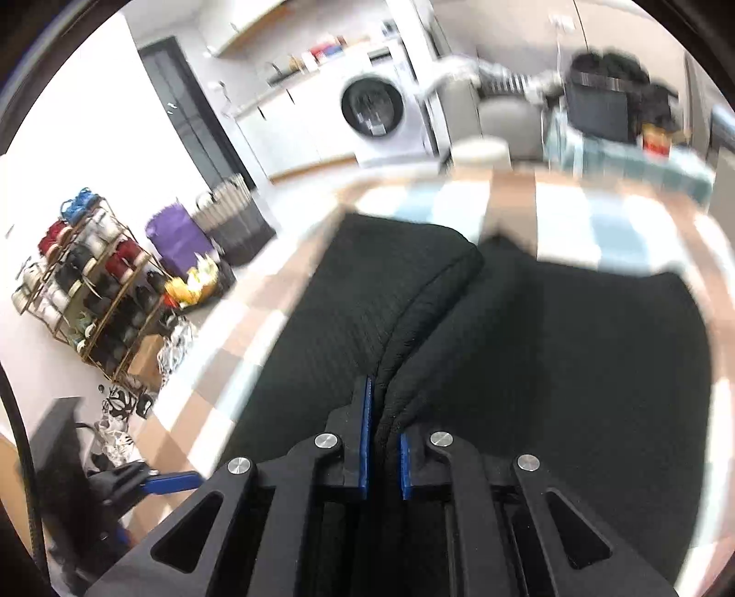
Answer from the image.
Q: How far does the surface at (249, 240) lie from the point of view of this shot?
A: 168.6 cm
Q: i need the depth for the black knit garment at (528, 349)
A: 16.0 cm
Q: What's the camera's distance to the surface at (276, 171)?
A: 270.1 cm
